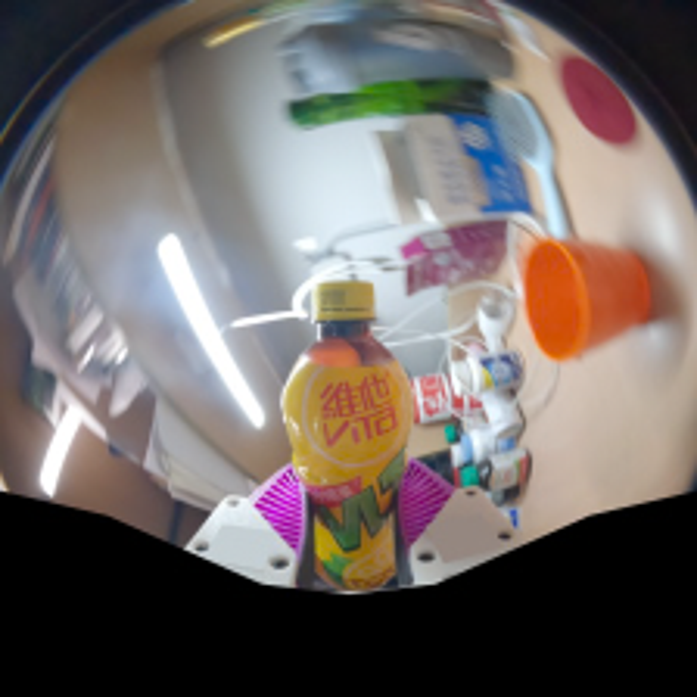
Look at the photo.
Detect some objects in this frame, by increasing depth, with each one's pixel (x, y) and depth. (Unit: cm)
1. magenta packet: [462, 253], 31.9 cm
2. small white bottle: [480, 374], 35.2 cm
3. small white bottle: [502, 412], 36.2 cm
4. small white bottle: [496, 312], 37.2 cm
5. small white bottle: [477, 446], 39.5 cm
6. red and white box: [434, 399], 50.4 cm

